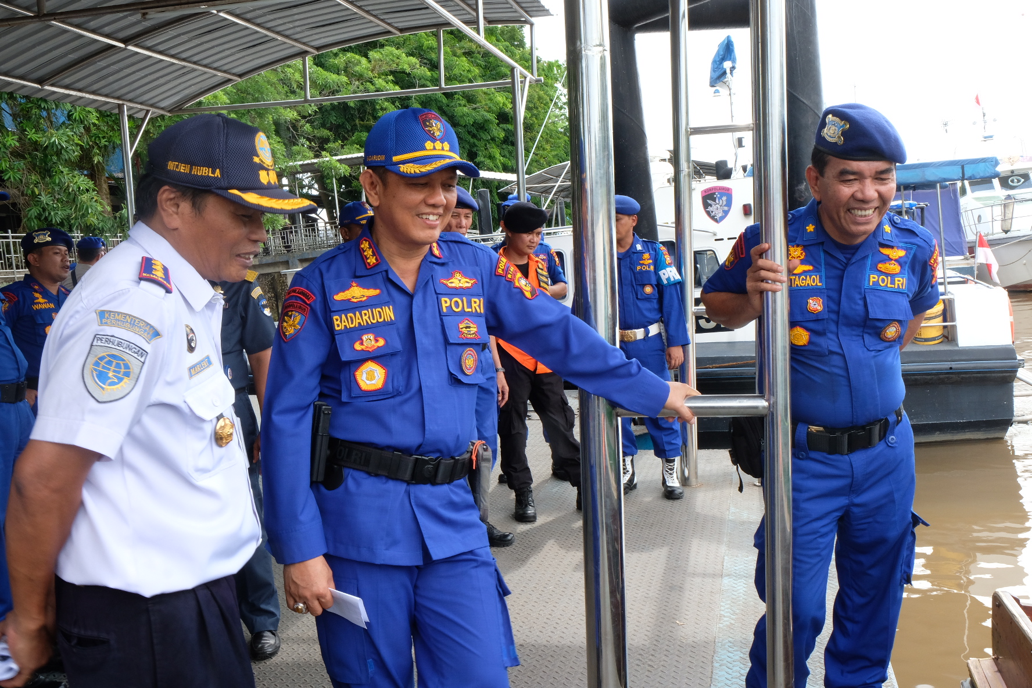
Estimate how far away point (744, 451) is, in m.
2.652
